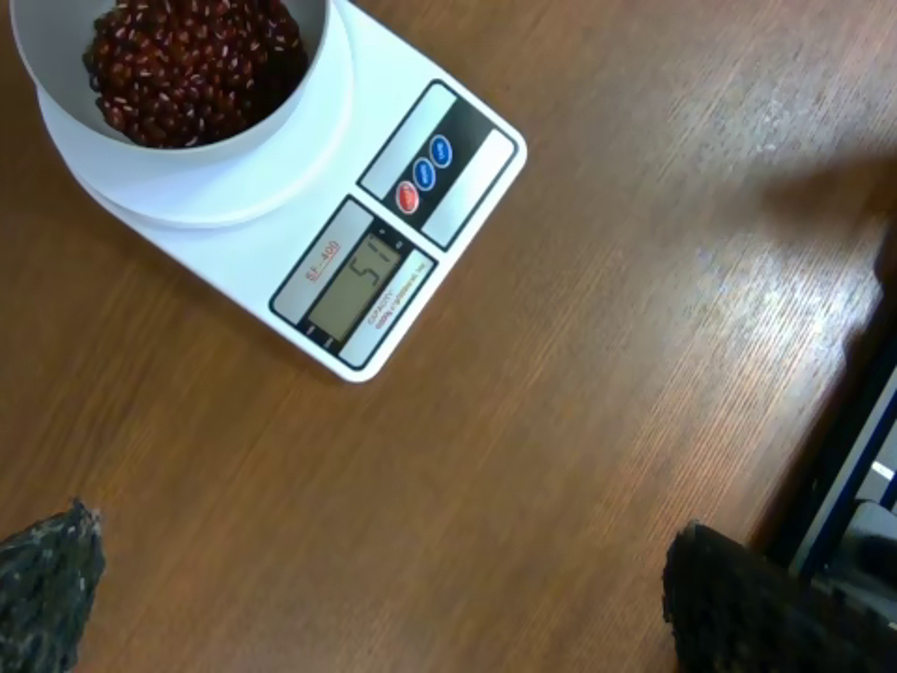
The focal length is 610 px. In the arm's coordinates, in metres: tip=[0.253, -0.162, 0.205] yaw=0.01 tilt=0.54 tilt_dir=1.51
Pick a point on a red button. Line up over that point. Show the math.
Red button: at (406, 193)
Spot straight below the gripper: (375, 437)
Error right in the image ≈ 0.014 m
Error up in the image ≈ 0.122 m
Image right, in the arm's axes = (cos(yaw), sin(yaw)) = (cos(0.01), sin(0.01)) = (1.000, 0.010)
Image up, in the arm's axes = (-sin(yaw), cos(yaw)) = (-0.010, 1.000)
Move = error right * image right + error up * image up = 0.014 * (1.000, 0.010) + 0.122 * (-0.010, 1.000) = (0.013, 0.122) m
Target = tip + move = (0.253, -0.162) + (0.013, 0.122) = (0.266, -0.040) m
Length of the move = sqrt(0.013^2 + 0.122^2) = 0.123 m
Already lined up (within 0.02 m)? 0.123 >= 0.02, so no
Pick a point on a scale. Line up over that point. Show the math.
Scale: at (324, 225)
Spot straight below the gripper: (375, 437)
Error right in the image ≈ -0.026 m
Error up in the image ≈ 0.104 m
Image right, in the arm's axes = (cos(yaw), sin(yaw)) = (cos(0.01), sin(0.01)) = (1.000, 0.010)
Image up, in the arm's axes = (-sin(yaw), cos(yaw)) = (-0.010, 1.000)
Move = error right * image right + error up * image up = -0.026 * (1.000, 0.010) + 0.104 * (-0.010, 1.000) = (-0.027, 0.104) m
Target = tip + move = (0.253, -0.162) + (-0.027, 0.104) = (0.226, -0.058) m
Length of the move = sqrt((-0.027)^2 + 0.104^2) = 0.107 m
Already lined up (within 0.02 m)? 0.107 >= 0.02, so no
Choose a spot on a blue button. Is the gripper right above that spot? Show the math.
Blue button: at (440, 146)
Spot straight below the gripper: (375, 437)
Error right in the image ≈ 0.030 m
Error up in the image ≈ 0.146 m
Image right, in the arm's axes = (cos(yaw), sin(yaw)) = (cos(0.01), sin(0.01)) = (1.000, 0.010)
Image up, in the arm's axes = (-sin(yaw), cos(yaw)) = (-0.010, 1.000)
Move = error right * image right + error up * image up = 0.030 * (1.000, 0.010) + 0.146 * (-0.010, 1.000) = (0.029, 0.146) m
Target = tip + move = (0.253, -0.162) + (0.029, 0.146) = (0.282, -0.016) m
Length of the move = sqrt(0.029^2 + 0.146^2) = 0.149 m
Lined up (within 0.02 m)? 0.149 >= 0.02, so no
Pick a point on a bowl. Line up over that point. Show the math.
Bowl: at (45, 53)
Spot straight below the gripper: (375, 437)
Error right in the image ≈ -0.132 m
Error up in the image ≈ 0.156 m
Image right, in the arm's axes = (cos(yaw), sin(yaw)) = (cos(0.01), sin(0.01)) = (1.000, 0.010)
Image up, in the arm's axes = (-sin(yaw), cos(yaw)) = (-0.010, 1.000)
Move = error right * image right + error up * image up = -0.132 * (1.000, 0.010) + 0.156 * (-0.010, 1.000) = (-0.134, 0.155) m
Target = tip + move = (0.253, -0.162) + (-0.134, 0.155) = (0.119, -0.007) m
Length of the move = sqrt((-0.134)^2 + 0.155^2) = 0.205 m
Already lined up (within 0.02 m)? 0.205 >= 0.02, so no
